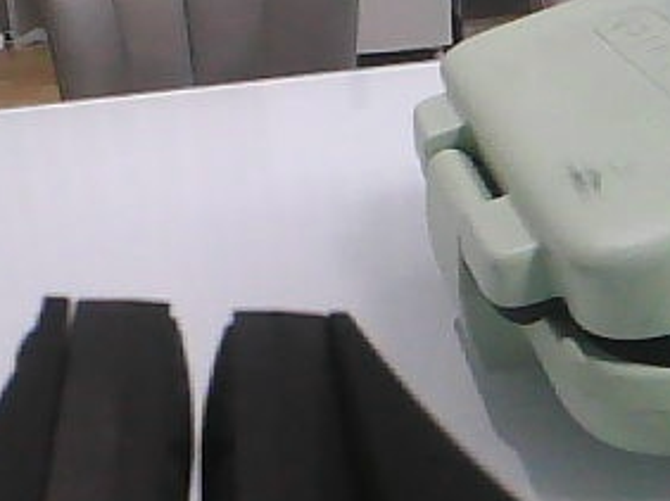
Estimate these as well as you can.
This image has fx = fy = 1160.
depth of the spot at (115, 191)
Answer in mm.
724 millimeters.
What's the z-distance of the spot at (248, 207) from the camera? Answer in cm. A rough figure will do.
68 centimeters.
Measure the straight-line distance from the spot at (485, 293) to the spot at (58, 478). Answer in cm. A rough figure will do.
36 centimeters.
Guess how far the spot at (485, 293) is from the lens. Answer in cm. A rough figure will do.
43 centimeters.
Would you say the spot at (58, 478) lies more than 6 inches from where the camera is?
No.
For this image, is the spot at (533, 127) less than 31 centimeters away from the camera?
No.
